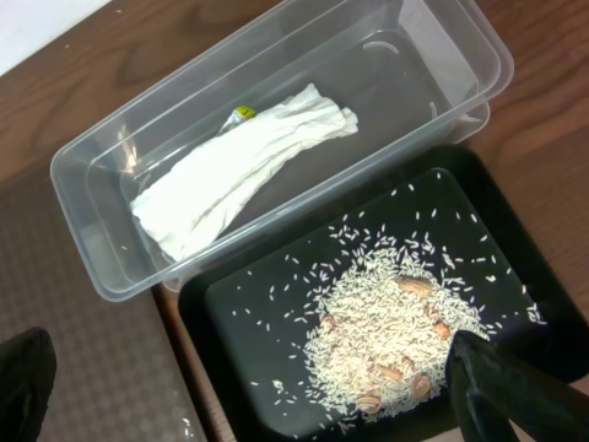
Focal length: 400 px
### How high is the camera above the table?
36.3 centimeters

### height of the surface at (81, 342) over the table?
0.0 centimeters

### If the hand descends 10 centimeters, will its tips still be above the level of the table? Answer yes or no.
Yes

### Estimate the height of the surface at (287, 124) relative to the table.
3.8 centimeters

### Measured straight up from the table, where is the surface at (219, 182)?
4.0 centimeters

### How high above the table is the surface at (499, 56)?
10.3 centimeters

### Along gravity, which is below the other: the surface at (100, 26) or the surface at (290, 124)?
The surface at (100, 26)

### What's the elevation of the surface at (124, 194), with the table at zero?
3.3 centimeters

